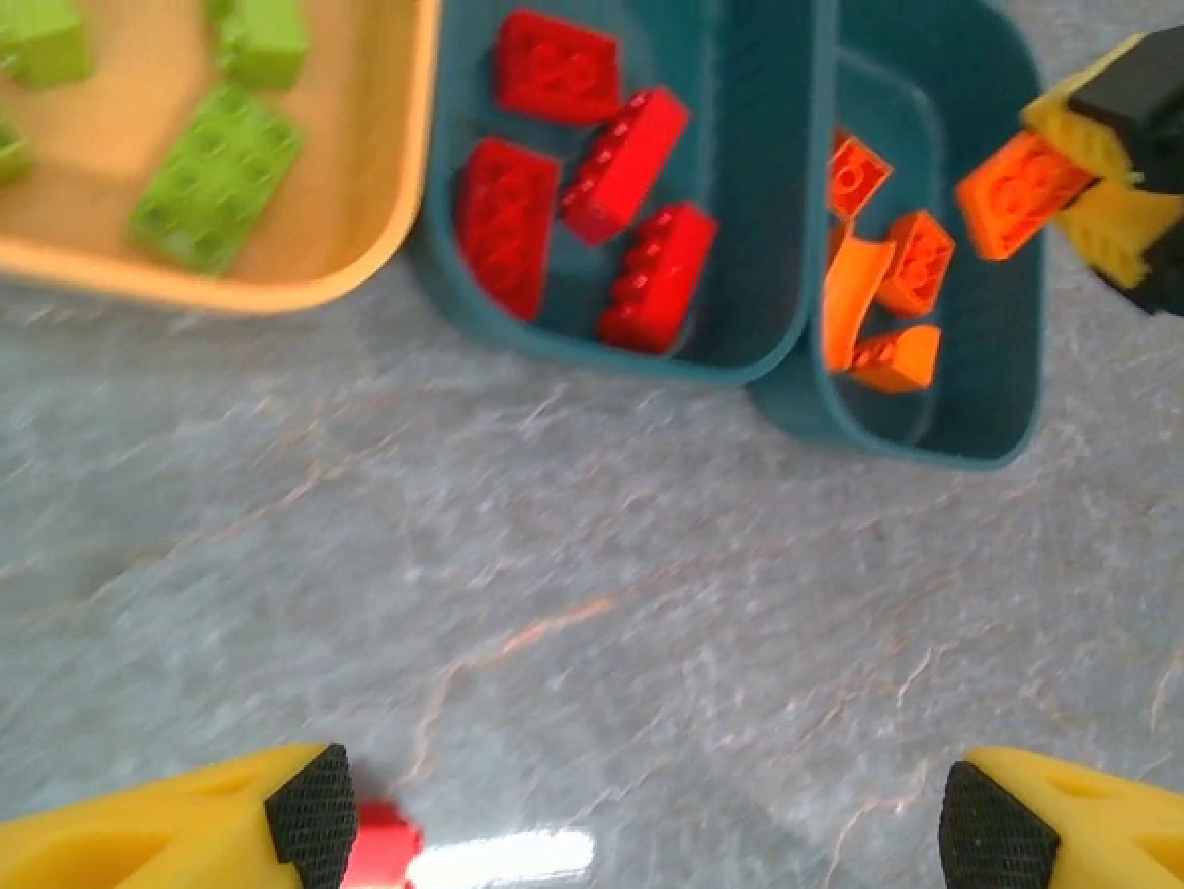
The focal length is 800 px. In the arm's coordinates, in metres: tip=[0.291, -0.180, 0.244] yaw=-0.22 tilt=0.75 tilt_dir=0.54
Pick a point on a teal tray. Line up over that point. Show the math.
Teal tray: pixel (743, 61)
Going straight down, the gripper lands at: (298, 608)
Error right in the image ≈ 0.191 m
Error up in the image ≈ 0.247 m
Image right, in the arm's axes = (cos(yaw), sin(yaw)) = (cos(-0.22), sin(-0.22)) = (0.976, -0.218)
Image up, in the arm's axes = (-sin(yaw), cos(yaw)) = (0.218, 0.976)
Move = error right × image right + error up × image up = 0.191 × (0.976, -0.218) + 0.247 × (0.218, 0.976) = (0.240, 0.199) m
Target = tip + move = (0.291, -0.180) + (0.240, 0.199) = (0.531, 0.019) m
Distance to move = √(0.240² + 0.199²) = 0.312 m
Lined up before the move (within 0.02 m)? 0.312 ≥ 0.02, so no
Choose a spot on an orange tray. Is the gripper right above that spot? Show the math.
Orange tray: pixel (102, 132)
Going straight down, the gripper lands at: (298, 608)
Error right in the image ≈ -0.061 m
Error up in the image ≈ 0.160 m
Image right, in the arm's axes = (cos(yaw), sin(yaw)) = (cos(-0.22), sin(-0.22)) = (0.976, -0.218)
Image up, in the arm's axes = (-sin(yaw), cos(yaw)) = (0.218, 0.976)
Move = error right × image right + error up × image up = -0.061 × (0.976, -0.218) + 0.160 × (0.218, 0.976) = (-0.025, 0.169) m
Target = tip + move = (0.291, -0.180) + (-0.025, 0.169) = (0.266, -0.011) m
Distance to move = √((-0.025)² + 0.169²) = 0.171 m
Lined up (within 0.02 m)? 0.171 ≥ 0.02, so no
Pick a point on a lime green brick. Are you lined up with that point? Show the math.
Lime green brick: pixel (199, 211)
Going straight down, the gripper lands at: (298, 608)
Error right in the image ≈ -0.033 m
Error up in the image ≈ 0.136 m
Image right, in the arm's axes = (cos(yaw), sin(yaw)) = (cos(-0.22), sin(-0.22)) = (0.976, -0.218)
Image up, in the arm's axes = (-sin(yaw), cos(yaw)) = (0.218, 0.976)
Move = error right × image right + error up × image up = -0.033 × (0.976, -0.218) + 0.136 × (0.218, 0.976) = (-0.003, 0.140) m
Target = tip + move = (0.291, -0.180) + (-0.003, 0.140) = (0.288, -0.040) m
Distance to move = √((-0.003)² + 0.140²) = 0.140 m
Lined up (within 0.02 m)? 0.140 ≥ 0.02, so no
